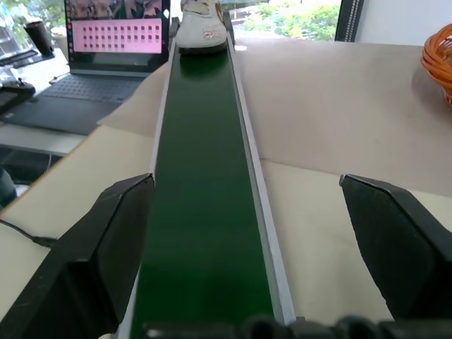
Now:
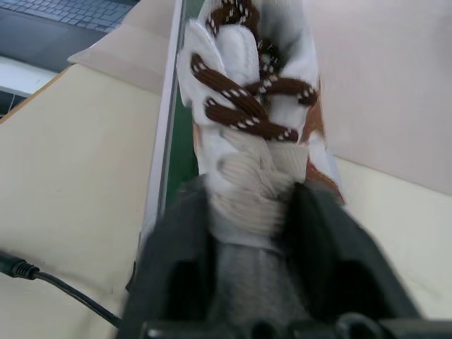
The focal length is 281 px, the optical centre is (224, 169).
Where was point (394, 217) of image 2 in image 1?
[323, 197]
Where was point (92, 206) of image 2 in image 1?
hidden
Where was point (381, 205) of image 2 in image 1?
[314, 190]
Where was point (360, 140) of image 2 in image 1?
[302, 151]
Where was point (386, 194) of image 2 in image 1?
[318, 183]
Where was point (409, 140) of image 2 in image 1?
[339, 146]
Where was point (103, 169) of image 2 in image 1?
hidden
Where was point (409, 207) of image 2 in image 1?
[335, 190]
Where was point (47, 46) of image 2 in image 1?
[80, 118]
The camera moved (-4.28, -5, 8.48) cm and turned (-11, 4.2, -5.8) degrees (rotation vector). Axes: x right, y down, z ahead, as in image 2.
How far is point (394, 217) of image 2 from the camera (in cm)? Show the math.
Match in image 1: (323, 197)
Lens distortion: small
Corrected for the turn = (323, 197) rotated by (11, -4.2, 5.8) degrees = (300, 152)
Parallax in x = 300 - 394 = -94 px
Pixels from centre = 300 - 224 = 76 px
Depth = (focal length * move right - pixels from centre * move ahead) / parallax = (281 * (-4.28) - 76 * 8.48) / (-94) = (-1202.68 - 644.48) / (-94) = -1847.16 / (-94) = 19.7 cm
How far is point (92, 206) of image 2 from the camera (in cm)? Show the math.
Match in image 1: hidden, so can't triangulate
Estimated depth ≈ 20.6 cm
